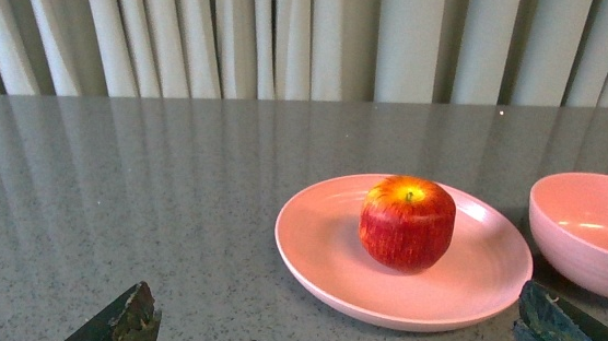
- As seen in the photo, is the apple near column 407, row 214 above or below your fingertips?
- Above.
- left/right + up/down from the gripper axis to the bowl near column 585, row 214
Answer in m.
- 0.250 metres right; 0.134 metres down.
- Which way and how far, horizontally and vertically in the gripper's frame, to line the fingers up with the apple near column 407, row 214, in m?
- 0.073 metres right; 0.093 metres down.
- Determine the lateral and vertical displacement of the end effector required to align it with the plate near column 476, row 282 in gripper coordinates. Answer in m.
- 0.133 metres right; 0.152 metres down.
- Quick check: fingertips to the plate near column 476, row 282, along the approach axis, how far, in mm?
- ~175 millimetres.
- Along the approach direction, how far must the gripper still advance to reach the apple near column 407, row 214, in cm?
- ~17.8 centimetres.
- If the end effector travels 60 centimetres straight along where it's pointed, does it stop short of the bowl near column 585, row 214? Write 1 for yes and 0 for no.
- 0
